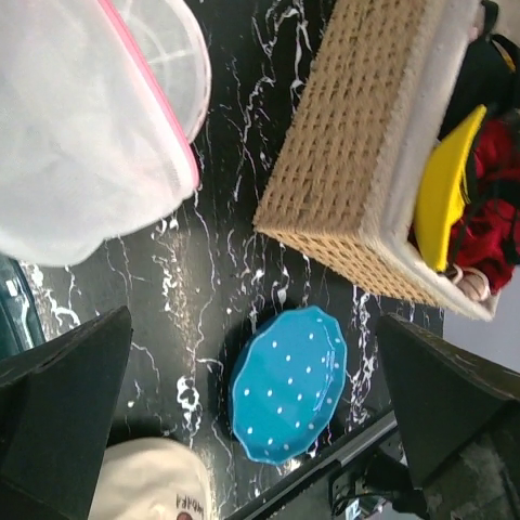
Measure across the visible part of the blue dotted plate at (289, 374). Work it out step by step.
Actual size ≈ 19.4 cm
Edges: (248, 456), (325, 313)
Size in the image = √((325 - 248)² + (456 - 313)²) = 162 px
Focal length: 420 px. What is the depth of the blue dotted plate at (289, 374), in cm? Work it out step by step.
Depth = focal length · actual size / size in the image = 420 · 19.4 / 162 = 50.3 cm
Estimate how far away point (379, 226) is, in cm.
34.8
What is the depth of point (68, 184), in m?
0.24
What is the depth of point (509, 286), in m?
0.77
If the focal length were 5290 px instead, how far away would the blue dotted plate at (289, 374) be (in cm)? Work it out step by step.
Depth = focal length · actual size / size in the image = 5290 · 19.4 / 162 = 633.5 cm
